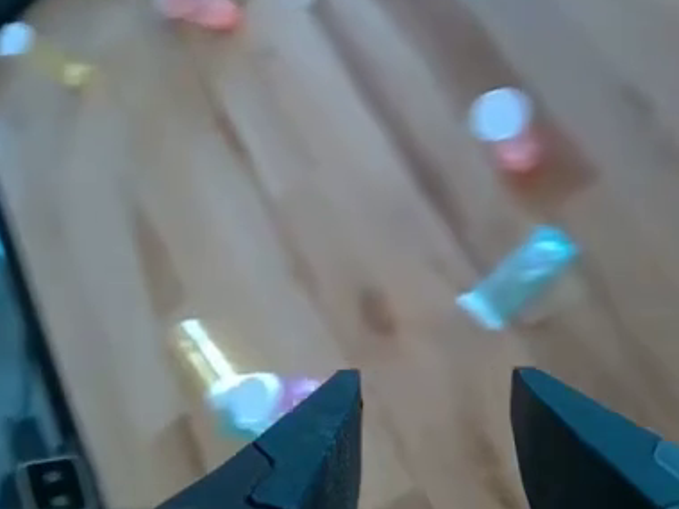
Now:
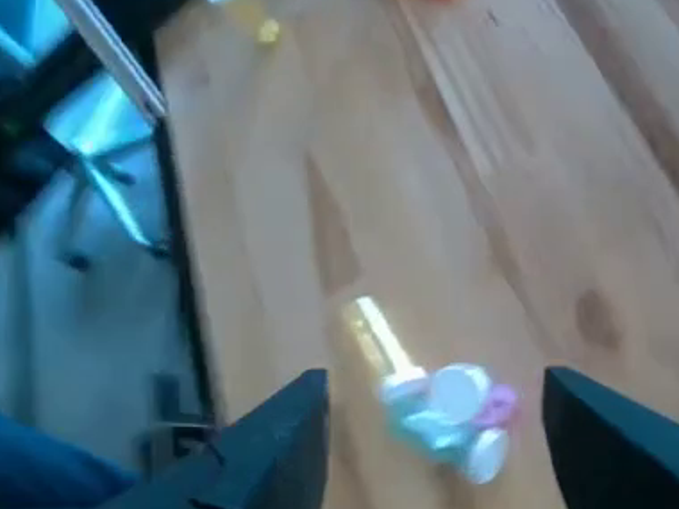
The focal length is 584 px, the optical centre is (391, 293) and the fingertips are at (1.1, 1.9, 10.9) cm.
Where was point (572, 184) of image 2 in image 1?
[348, 197]
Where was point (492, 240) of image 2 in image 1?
[290, 254]
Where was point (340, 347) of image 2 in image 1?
[179, 366]
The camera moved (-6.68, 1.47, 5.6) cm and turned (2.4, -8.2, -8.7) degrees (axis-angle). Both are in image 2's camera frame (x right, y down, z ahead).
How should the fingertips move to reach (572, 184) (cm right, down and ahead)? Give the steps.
Match in image 1: (348, 197)
Lens distortion: small
Without the rotation = (348, 197) rotated by (-2.4, 8.2, 8.7) degrees = (445, 223)
Disparity in x = 445 − 572 = -127 px
Pixels from centre = 445 − 391 = 54 px
Depth = (focal length × move right − pixels from centre × move ahead) ÷ disparity = (584 × (-6.68) − 54 × 5.6) ÷ (-127) = (-3901.12 − 302.4) ÷ (-127) = -4203.52 ÷ (-127) = 33.1 cm
Right of the camera = (x − centre x) × depth ÷ focal length = (572 − 391) × 33.1 ÷ 584 = 10.3 cm
Down from the camera = (y − centre y) × depth ÷ focal length = (184 − 293) × 33.1 ÷ 584 = -6.2 cm
Offset = (right, down, depth) − fingertips = (10.3, -6.2, 33.1) − (1.1, 1.9, 10.9) = (9.2, -8.1, 22.2) cm
If I closed now, would that point be between the fingertips? no
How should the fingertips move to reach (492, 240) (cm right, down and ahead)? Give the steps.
Match in image 1: (290, 254)
Lens distortion: small
Without the rotation = (290, 254) rotated by (-2.4, 8.2, 8.7) degrees = (379, 271)
Disparity in x = 379 − 492 = -113 px
Pixels from centre = 379 − 391 = -12 px
Depth = (focal length × move right − pixels from centre × move ahead) ÷ disparity = (584 × (-6.68) − (-12) × 5.6) ÷ (-113) = (-3901.12 − (-67.2)) ÷ (-113) = -3833.92 ÷ (-113) = 33.9 cm
Right of the camera = (x − centre x) × depth ÷ focal length = (492 − 391) × 33.9 ÷ 584 = 5.9 cm
Down from the camera = (y − centre y) × depth ÷ focal length = (240 − 293) × 33.9 ÷ 584 = -3.1 cm
Offset = (right, down, depth) − fingertips = (5.9, -3.1, 33.9) − (1.1, 1.9, 10.9) = (4.8, -5.0, 23.0) cm
If I closed now, would that point be between the fingertips? no
